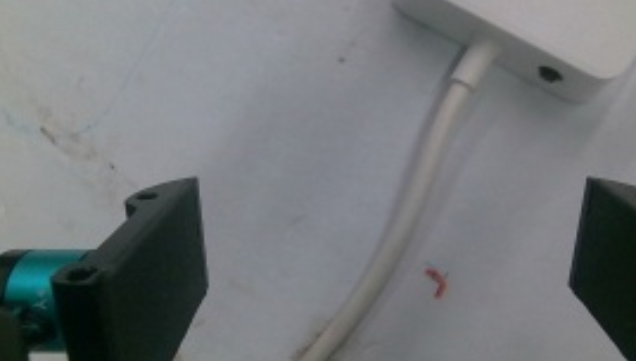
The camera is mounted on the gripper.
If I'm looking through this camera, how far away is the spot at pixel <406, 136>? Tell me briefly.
It's roughly 0.197 m from the lens.
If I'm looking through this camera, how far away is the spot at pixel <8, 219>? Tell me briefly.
It's roughly 0.226 m from the lens.
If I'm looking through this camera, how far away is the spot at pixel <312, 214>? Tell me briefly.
It's roughly 0.201 m from the lens.
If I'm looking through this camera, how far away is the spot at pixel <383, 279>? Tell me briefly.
It's roughly 0.191 m from the lens.
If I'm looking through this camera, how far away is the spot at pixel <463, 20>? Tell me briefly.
It's roughly 0.175 m from the lens.
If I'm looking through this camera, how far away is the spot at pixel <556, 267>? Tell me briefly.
It's roughly 0.181 m from the lens.
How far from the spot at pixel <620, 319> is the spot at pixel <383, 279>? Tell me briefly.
0.105 m or so.
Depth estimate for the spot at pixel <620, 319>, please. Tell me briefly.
Roughly 0.092 m.
